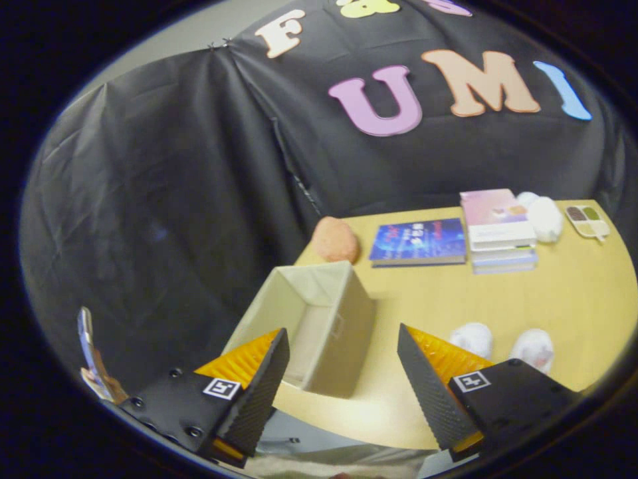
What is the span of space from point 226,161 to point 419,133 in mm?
727

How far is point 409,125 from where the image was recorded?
0.638 metres

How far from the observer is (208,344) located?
629 mm

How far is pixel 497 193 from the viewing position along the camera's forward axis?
0.465m

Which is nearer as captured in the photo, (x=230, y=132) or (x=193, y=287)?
(x=193, y=287)

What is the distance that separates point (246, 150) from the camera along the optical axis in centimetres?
80.7

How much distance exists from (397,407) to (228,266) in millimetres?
720

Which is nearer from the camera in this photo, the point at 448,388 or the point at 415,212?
the point at 448,388

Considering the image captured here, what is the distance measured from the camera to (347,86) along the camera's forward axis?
2.033 feet

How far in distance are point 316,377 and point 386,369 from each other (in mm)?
162

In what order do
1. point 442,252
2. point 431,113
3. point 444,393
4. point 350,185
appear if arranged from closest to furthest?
point 444,393, point 442,252, point 431,113, point 350,185

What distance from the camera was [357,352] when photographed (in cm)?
35.1

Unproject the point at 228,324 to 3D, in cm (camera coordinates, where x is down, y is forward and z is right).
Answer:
(35.6, 70.8, -34.8)

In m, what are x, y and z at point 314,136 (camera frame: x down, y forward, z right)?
(-0.499, 0.826, -0.032)

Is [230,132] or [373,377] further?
[230,132]

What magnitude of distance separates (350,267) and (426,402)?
320mm

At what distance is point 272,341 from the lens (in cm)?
11.5

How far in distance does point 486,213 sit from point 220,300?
882mm

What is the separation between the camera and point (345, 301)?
13.58 inches

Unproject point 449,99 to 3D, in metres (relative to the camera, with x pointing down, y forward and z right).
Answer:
(-0.549, 0.480, 0.410)

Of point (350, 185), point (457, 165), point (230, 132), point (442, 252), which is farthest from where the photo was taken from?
point (350, 185)

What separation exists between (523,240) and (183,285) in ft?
3.085

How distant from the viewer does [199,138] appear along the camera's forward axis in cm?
64.3
